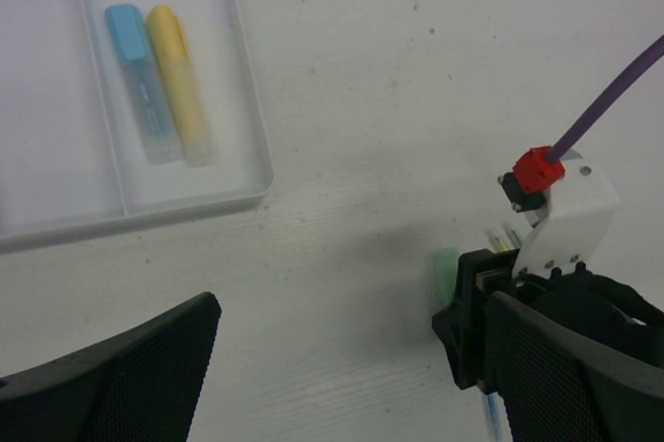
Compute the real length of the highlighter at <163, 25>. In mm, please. 119 mm.
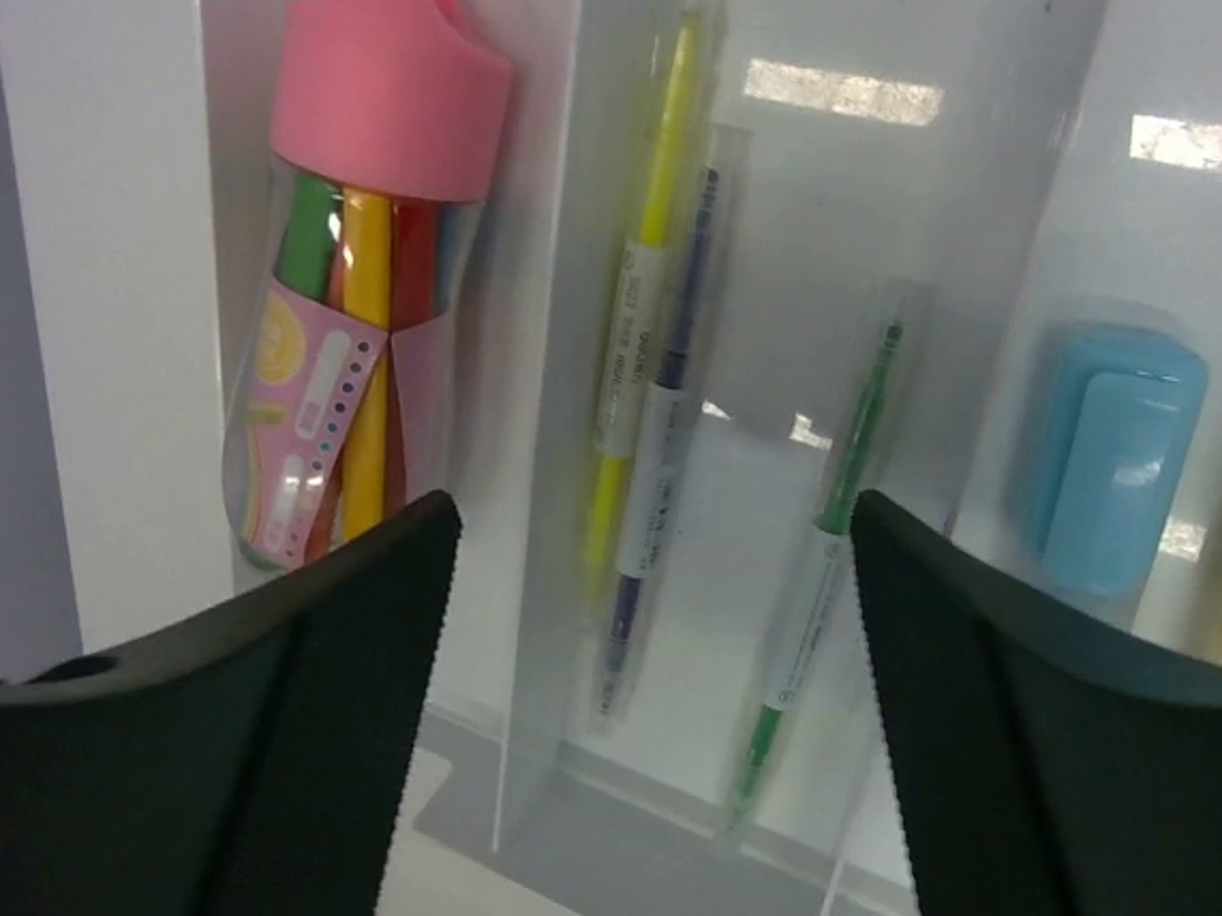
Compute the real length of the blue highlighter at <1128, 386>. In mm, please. 48 mm.
